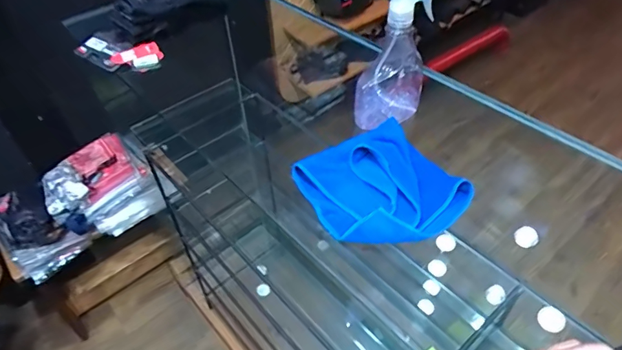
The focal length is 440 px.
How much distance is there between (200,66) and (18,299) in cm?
118.3

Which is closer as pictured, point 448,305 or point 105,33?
point 105,33

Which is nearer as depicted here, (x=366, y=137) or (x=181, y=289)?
(x=366, y=137)

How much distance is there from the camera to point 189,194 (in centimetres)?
140.5

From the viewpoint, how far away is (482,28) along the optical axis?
2646 millimetres

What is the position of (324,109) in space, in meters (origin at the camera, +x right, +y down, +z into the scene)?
(0.051, -0.252, 1.675)

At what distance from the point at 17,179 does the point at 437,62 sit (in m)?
2.16

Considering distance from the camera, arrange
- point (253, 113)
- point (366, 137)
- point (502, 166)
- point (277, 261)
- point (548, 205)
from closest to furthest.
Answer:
1. point (366, 137)
2. point (253, 113)
3. point (277, 261)
4. point (548, 205)
5. point (502, 166)

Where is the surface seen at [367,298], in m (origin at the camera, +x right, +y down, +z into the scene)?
(0.240, 0.524, 1.850)

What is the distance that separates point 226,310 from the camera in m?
1.59

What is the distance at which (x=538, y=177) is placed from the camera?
2.34 metres

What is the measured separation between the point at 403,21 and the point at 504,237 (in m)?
1.78

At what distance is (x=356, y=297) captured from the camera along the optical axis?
1855 mm

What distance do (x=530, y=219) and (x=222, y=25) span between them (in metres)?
1.73

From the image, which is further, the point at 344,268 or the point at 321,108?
the point at 344,268

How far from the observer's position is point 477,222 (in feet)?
6.83

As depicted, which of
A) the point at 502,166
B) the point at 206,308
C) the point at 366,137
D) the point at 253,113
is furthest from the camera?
the point at 502,166

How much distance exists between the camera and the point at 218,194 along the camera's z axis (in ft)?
4.73

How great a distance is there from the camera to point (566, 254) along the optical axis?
5.827 feet

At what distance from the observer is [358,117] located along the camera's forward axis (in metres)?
0.65

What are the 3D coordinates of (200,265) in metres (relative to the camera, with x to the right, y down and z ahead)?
(-0.401, 0.330, 1.588)

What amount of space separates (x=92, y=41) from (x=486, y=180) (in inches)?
69.67

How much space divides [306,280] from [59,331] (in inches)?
37.62
